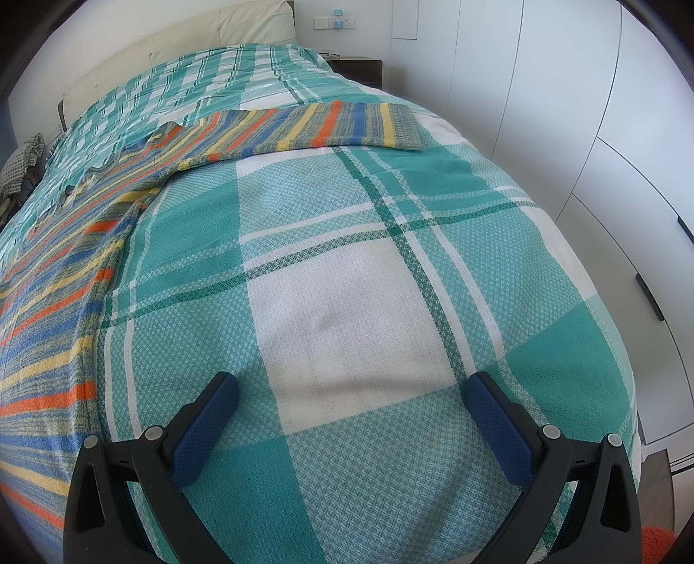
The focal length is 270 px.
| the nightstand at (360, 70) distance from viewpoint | 1049 millimeters |
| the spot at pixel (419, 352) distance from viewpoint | 101 millimeters |
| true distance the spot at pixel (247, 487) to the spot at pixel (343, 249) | 111 millimeters |
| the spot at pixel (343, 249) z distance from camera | 128 millimeters |
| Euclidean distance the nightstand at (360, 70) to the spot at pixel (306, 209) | 1473 millimeters |
